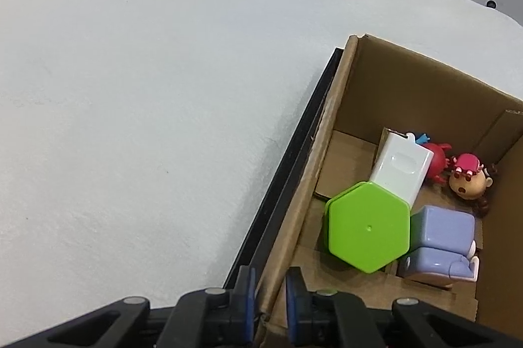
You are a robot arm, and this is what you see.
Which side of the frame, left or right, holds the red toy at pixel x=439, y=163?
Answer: right
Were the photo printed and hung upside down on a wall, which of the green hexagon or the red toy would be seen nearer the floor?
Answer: the red toy
